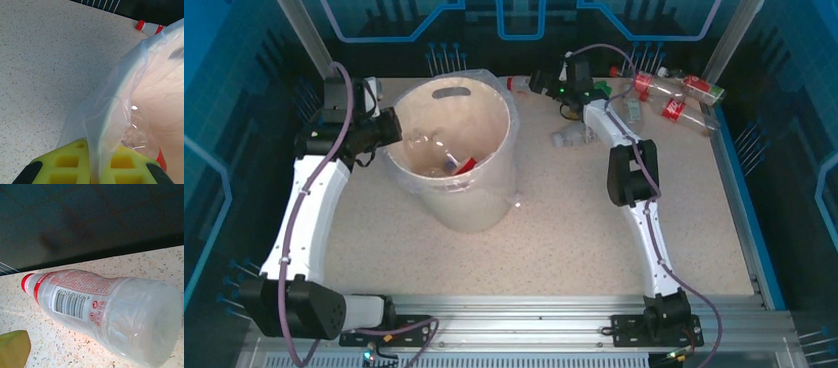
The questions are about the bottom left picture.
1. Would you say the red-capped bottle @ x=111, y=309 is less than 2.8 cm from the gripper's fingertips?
Yes.
